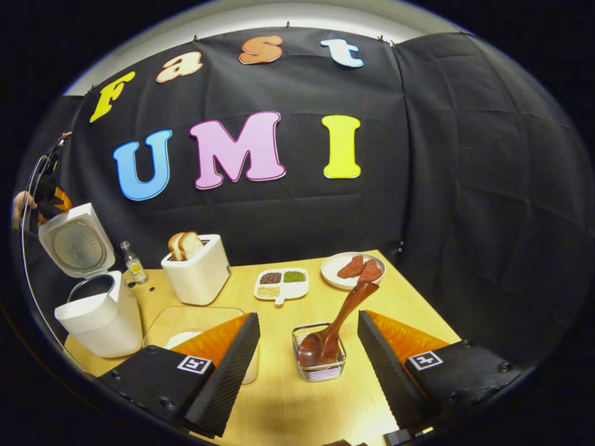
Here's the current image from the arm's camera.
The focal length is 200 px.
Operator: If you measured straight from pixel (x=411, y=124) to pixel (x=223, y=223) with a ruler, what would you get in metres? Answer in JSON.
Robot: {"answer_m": 1.036}
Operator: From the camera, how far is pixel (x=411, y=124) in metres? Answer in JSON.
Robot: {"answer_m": 0.757}
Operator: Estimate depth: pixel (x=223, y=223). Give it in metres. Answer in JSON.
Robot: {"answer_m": 0.762}
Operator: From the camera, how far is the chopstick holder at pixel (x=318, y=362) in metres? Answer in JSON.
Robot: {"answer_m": 0.217}
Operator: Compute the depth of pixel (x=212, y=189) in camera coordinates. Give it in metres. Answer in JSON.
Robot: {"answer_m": 0.719}
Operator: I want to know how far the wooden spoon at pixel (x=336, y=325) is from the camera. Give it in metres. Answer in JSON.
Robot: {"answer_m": 0.260}
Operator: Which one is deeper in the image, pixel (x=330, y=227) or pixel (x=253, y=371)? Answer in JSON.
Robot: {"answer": "pixel (x=330, y=227)"}
